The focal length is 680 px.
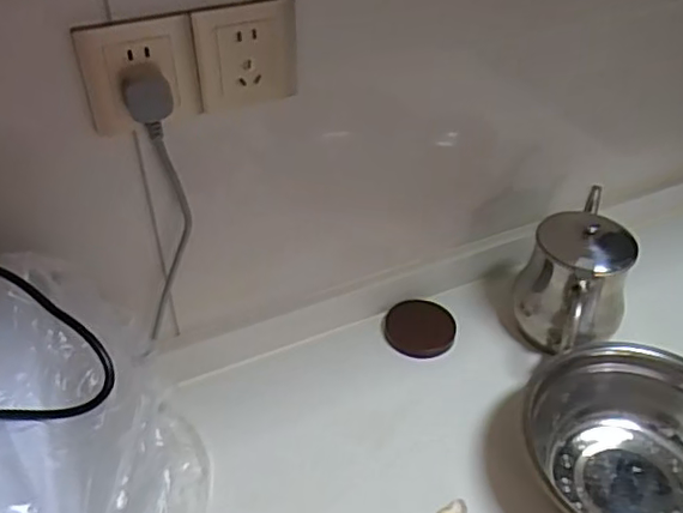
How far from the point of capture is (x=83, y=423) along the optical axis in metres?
0.44

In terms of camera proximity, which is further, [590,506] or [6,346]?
[590,506]

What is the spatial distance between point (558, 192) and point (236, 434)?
505 mm

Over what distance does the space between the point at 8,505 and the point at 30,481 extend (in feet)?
0.06

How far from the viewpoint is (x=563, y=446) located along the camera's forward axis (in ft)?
2.23

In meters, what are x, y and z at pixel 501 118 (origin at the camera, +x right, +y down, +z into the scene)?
(0.212, -0.183, 0.898)

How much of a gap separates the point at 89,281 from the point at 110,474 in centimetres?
16.5

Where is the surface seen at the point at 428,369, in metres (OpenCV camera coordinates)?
(0.097, 0.127, 0.760)

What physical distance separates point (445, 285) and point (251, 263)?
9.18 inches

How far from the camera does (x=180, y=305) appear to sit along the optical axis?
29.26 inches

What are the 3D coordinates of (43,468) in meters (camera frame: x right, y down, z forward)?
(-0.172, 0.122, 0.392)

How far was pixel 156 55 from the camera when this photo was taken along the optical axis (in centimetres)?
51.6

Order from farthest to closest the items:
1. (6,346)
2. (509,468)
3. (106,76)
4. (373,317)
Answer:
(373,317) → (509,468) → (106,76) → (6,346)

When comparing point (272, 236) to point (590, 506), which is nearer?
point (590, 506)

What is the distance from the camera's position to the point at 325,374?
2.485 ft

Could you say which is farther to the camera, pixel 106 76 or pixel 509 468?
pixel 509 468

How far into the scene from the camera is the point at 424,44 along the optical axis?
0.91 metres

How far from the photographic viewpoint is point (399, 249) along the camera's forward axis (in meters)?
0.83

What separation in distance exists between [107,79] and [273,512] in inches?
16.05

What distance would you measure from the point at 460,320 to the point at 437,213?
0.14 m

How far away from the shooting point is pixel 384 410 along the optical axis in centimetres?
72.3

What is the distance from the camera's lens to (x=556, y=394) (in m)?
0.63

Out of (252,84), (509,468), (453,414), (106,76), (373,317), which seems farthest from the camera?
(373,317)
